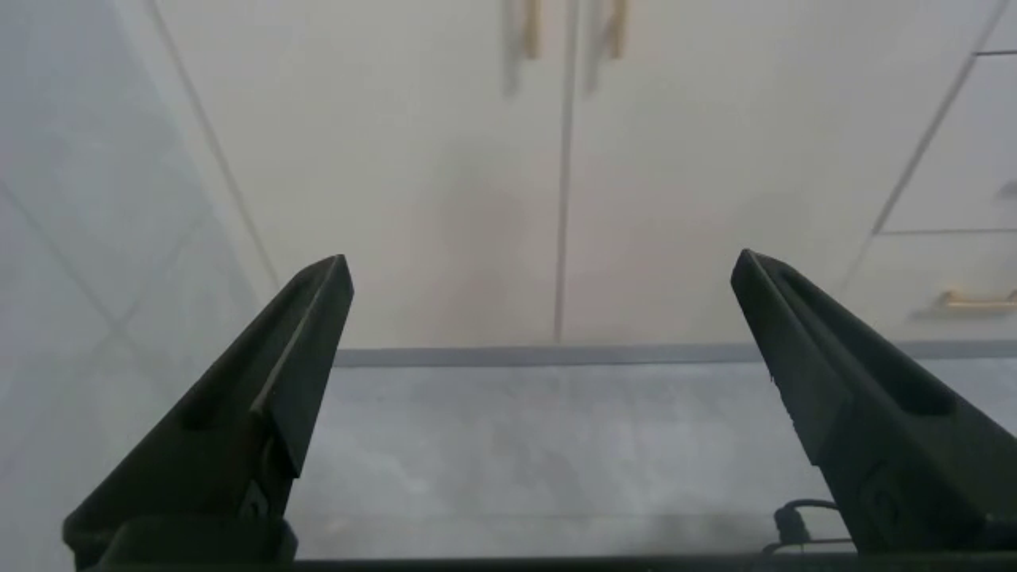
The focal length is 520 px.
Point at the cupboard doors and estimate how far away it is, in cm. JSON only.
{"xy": [398, 175], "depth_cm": 61.3}
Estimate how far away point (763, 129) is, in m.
0.57
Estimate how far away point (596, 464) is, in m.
0.80
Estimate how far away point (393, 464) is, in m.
0.81
